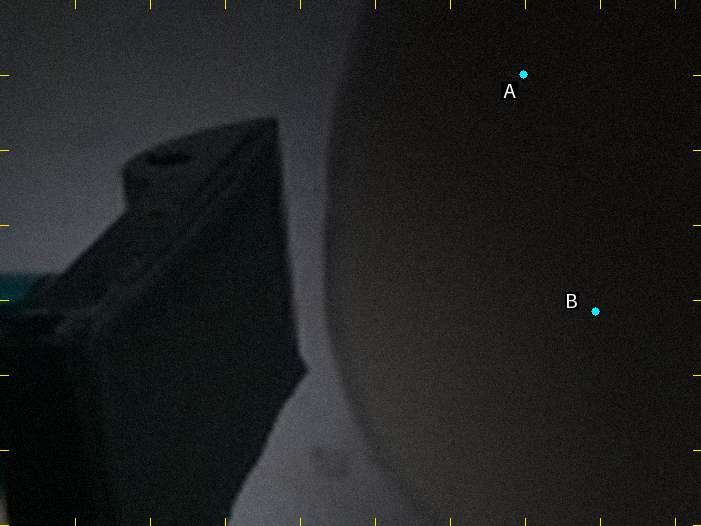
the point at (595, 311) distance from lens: 4.6 inches
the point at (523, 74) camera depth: 4.8 inches
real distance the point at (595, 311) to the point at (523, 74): 1.1 inches
